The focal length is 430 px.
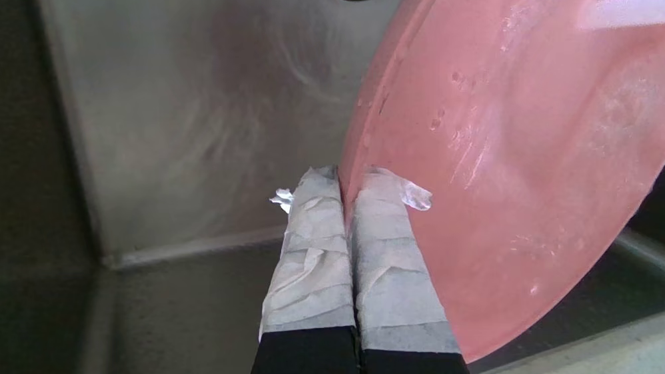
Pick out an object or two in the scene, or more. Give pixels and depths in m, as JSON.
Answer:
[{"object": "pink plate", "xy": [524, 143], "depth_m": 0.181}]

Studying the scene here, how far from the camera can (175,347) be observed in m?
0.29

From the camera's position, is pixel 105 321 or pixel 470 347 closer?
pixel 470 347

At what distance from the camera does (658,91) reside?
19.4cm

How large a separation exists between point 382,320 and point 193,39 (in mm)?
309

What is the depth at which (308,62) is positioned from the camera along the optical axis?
14.87 inches

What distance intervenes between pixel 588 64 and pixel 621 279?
0.928 ft

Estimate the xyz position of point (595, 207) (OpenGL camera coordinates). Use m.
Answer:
(0.123, -0.010, -0.211)

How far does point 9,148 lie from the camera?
19.9cm

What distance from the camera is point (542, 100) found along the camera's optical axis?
0.18 meters

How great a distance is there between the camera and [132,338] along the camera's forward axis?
0.29 m

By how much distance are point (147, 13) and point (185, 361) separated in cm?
24.9

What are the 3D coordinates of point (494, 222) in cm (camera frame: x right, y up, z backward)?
(6.9, -1.5, -19.0)

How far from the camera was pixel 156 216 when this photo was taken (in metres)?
0.37

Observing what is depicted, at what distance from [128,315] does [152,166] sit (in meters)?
0.12

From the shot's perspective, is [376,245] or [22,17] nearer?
[376,245]

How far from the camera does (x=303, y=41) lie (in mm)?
370

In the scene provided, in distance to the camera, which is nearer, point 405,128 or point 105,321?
point 405,128
